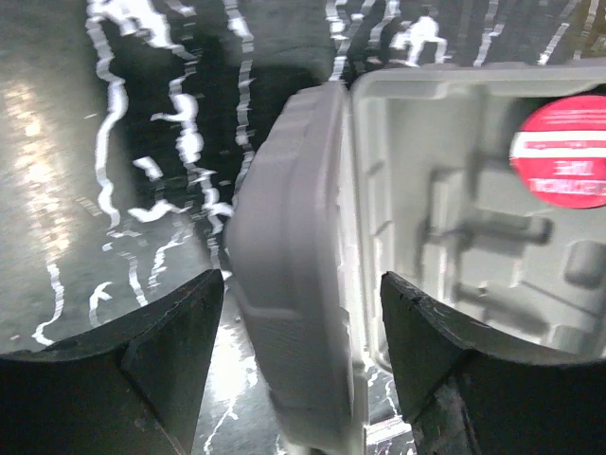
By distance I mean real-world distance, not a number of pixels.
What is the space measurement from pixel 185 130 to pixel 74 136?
0.136 ft

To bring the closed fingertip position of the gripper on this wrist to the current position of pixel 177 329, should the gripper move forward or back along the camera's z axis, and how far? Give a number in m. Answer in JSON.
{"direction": "back", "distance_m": 0.052}

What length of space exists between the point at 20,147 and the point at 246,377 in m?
0.176

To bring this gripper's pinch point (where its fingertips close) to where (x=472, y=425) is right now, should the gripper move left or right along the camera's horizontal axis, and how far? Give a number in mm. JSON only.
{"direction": "right", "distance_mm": 33}

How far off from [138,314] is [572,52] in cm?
27.3

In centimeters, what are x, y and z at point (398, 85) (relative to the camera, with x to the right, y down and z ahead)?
(3.9, -6.0, 15.3)

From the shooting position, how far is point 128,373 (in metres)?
0.070

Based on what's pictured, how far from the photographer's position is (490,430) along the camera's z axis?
0.064 metres

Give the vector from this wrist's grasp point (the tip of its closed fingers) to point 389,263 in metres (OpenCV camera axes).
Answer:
(0.049, -0.001, 0.056)

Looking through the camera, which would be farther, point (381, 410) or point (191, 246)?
point (381, 410)

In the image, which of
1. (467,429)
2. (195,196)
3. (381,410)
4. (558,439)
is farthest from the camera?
(381,410)

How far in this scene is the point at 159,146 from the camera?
0.507 feet

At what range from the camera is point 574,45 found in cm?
21.9

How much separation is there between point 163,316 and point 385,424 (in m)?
0.300

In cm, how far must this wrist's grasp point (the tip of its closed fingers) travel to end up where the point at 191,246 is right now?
6.3

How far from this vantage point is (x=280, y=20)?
0.494 ft

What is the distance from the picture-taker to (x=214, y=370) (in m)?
0.224

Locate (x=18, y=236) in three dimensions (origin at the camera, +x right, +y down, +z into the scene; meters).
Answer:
(-0.117, 0.002, 0.149)

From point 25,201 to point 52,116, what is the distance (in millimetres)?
36

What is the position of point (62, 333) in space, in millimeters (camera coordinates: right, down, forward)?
(-116, 49, 175)

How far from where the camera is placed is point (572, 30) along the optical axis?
213 mm

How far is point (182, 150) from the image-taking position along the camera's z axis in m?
0.159

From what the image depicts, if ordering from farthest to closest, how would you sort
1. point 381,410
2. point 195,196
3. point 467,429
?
1. point 381,410
2. point 195,196
3. point 467,429

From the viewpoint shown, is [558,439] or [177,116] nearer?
[558,439]

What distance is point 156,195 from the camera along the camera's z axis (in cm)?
16.3

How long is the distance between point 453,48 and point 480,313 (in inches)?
5.34

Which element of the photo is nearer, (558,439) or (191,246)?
(558,439)
